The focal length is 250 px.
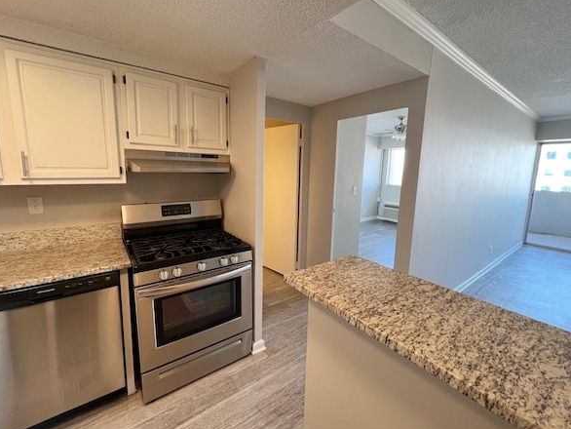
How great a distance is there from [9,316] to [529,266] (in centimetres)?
653

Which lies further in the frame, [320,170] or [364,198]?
[364,198]

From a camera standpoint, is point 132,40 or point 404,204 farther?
point 404,204

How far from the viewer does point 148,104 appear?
6.30 ft

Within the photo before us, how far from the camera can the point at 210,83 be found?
2.17m

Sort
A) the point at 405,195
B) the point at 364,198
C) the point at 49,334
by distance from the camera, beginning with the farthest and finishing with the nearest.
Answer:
the point at 364,198
the point at 405,195
the point at 49,334

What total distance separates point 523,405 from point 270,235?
351cm

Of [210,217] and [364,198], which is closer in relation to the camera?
[210,217]

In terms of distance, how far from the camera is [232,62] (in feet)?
6.55

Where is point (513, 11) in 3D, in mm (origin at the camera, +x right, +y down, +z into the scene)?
(1620, -1448, 1701)

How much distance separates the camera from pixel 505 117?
12.0 ft

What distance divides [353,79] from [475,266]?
331cm

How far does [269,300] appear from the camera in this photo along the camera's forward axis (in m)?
3.10

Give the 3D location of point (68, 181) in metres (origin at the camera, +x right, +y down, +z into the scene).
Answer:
(-1.47, -0.23, 1.73)

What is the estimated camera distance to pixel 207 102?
2.15m

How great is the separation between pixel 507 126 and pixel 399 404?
470 centimetres

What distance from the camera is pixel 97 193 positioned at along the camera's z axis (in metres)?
2.06

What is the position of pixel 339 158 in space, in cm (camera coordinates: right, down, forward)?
(70, -73, 322)

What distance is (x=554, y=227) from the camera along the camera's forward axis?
5507 mm

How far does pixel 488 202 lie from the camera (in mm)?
3656

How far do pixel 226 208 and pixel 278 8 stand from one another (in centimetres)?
165

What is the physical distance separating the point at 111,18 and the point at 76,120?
690 mm

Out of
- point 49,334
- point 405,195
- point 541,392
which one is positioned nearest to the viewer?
point 541,392
